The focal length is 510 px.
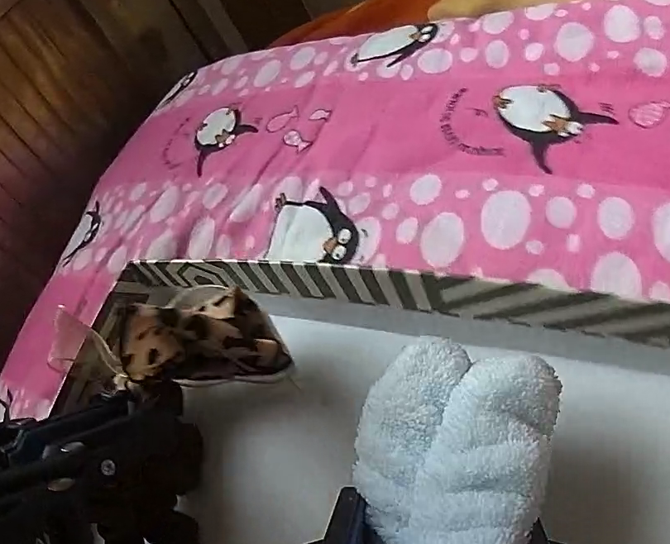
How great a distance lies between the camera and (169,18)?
0.511 metres

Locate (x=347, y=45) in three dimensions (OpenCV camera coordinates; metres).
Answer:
(0.003, -0.141, 0.296)

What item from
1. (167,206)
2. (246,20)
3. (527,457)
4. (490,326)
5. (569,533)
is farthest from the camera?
(246,20)

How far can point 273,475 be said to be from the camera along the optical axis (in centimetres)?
16.4

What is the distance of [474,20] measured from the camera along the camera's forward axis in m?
0.249

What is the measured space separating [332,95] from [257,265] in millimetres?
137

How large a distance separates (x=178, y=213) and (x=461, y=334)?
0.177 meters

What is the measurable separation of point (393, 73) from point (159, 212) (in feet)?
0.479

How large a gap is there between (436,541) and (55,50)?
1.708 feet

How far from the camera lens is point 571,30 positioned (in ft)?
0.669

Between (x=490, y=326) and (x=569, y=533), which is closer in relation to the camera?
(x=569, y=533)

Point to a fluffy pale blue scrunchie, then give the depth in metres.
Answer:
[453, 434], 0.096 metres

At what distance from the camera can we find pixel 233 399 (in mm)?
190

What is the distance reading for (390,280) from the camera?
0.500 ft

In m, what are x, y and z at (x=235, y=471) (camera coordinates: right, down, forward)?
(-0.038, 0.069, 0.171)

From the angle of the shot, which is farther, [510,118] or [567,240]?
[510,118]

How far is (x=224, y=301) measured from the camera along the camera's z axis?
5.93 inches

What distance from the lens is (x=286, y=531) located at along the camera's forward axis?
150 mm
